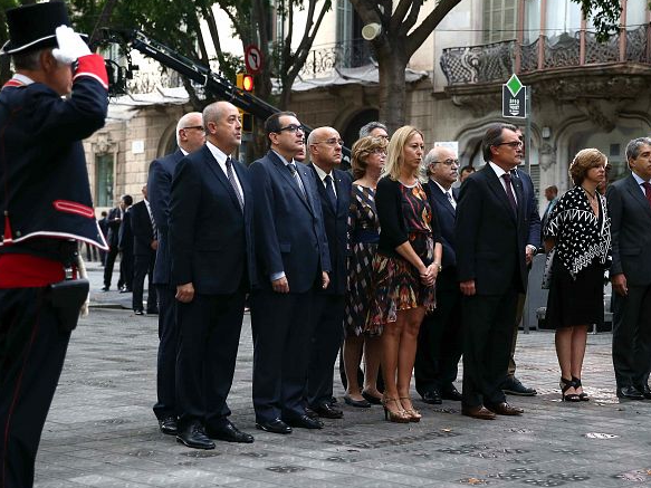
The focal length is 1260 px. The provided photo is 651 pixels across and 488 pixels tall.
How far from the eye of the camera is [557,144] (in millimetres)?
30630

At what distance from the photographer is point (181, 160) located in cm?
815

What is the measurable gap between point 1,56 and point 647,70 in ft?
46.3

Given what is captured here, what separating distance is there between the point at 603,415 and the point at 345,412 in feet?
6.40

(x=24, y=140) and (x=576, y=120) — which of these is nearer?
(x=24, y=140)

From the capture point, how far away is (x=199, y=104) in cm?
3148

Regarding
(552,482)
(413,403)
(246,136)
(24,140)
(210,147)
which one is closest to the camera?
(24,140)

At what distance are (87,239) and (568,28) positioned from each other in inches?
1023

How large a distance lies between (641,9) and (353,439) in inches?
888

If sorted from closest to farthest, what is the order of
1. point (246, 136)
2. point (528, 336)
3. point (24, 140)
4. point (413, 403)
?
point (24, 140), point (413, 403), point (528, 336), point (246, 136)

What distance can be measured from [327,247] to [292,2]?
62.6 feet

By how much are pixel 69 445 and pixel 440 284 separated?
3798mm

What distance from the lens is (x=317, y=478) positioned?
22.2 ft

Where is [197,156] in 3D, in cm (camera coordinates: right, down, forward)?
(-83, -56, 812)

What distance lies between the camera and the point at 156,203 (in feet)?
32.2

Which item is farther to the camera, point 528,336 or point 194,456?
point 528,336

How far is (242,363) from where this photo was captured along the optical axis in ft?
42.9

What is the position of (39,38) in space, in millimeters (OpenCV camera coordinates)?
(-1187, -853, 5217)

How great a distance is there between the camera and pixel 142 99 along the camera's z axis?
4064cm

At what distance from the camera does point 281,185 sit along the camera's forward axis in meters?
8.65

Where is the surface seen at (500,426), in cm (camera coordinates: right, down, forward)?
(124, 129, 895)

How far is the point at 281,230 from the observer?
8630 mm

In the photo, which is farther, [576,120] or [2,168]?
[576,120]
